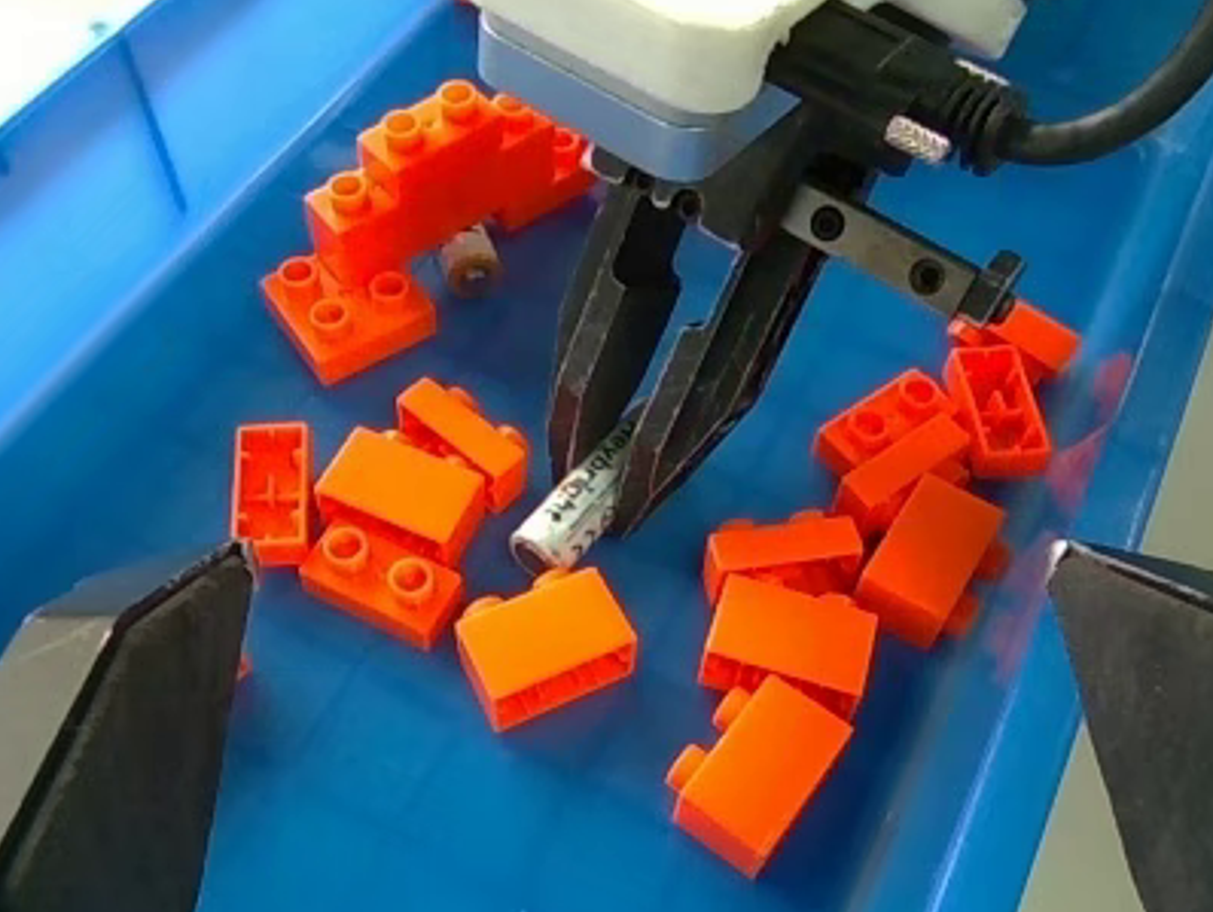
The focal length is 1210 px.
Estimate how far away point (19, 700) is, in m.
0.070
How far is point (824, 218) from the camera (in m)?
0.195
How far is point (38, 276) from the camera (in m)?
0.250
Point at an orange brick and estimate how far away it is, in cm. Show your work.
Pixel: (540, 648)
Endpoints: (467, 675), (621, 609)
Size in pixels = √((621 - 467)² + (675 - 609)²) = 168 px
Actual size ≈ 3.1 cm
Depth = focal length × actual size / size in pixels = 1210 × 3.1 / 168 = 22.3 cm
